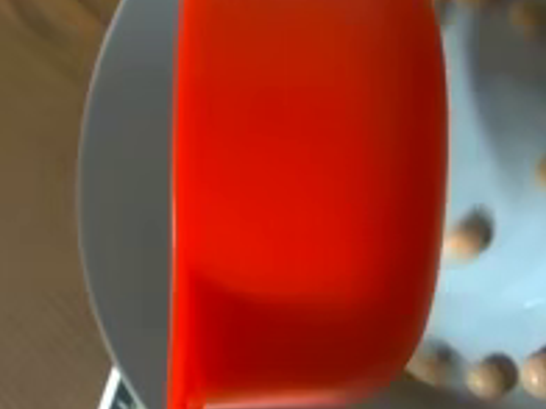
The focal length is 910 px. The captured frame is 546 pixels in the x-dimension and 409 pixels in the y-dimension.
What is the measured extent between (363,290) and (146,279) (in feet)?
0.32

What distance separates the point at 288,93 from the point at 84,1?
0.23 meters

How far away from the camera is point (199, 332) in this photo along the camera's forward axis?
0.295 feet

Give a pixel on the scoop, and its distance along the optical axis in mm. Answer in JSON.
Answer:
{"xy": [302, 176], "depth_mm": 93}

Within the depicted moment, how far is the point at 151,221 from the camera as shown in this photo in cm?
19.1

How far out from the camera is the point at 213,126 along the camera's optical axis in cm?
9.2

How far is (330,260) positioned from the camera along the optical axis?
0.09 meters

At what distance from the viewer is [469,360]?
179mm

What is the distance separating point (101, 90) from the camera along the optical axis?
0.18 metres

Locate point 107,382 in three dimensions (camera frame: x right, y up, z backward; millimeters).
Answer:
(-55, -59, -295)

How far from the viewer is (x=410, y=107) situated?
0.10 meters

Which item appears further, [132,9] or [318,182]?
[132,9]

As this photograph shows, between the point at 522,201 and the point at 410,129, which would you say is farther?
the point at 522,201

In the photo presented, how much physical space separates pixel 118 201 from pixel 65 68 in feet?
0.47

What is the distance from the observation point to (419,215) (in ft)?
0.32

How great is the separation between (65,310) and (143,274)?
5.22 inches

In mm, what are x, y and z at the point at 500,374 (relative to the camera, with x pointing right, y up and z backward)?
(42, -32, -174)
